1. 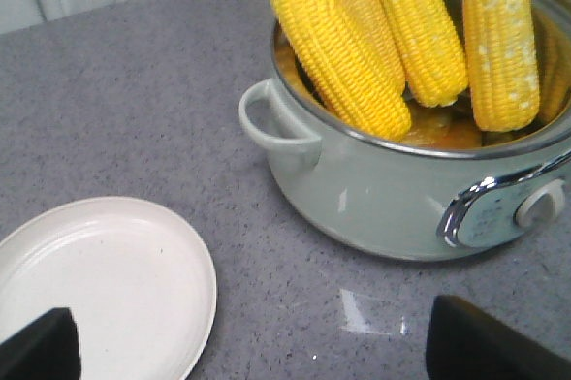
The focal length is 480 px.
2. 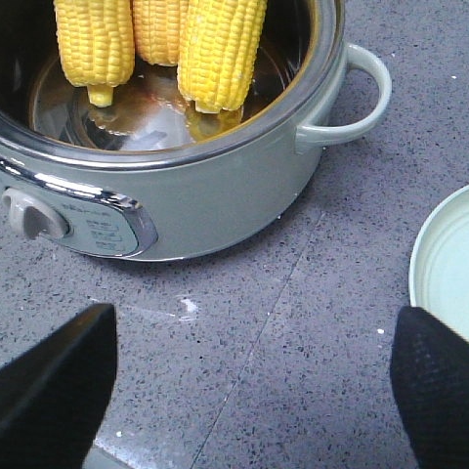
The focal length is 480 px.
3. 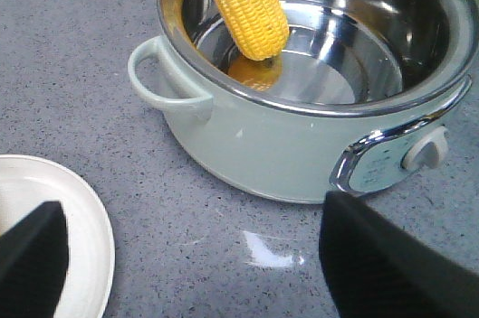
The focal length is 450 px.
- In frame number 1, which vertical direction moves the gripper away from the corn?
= down
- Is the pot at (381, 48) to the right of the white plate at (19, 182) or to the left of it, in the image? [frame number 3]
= right
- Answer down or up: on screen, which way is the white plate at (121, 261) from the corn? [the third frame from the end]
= down
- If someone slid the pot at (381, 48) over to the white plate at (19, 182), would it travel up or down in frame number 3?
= down
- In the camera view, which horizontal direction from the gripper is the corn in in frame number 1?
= right
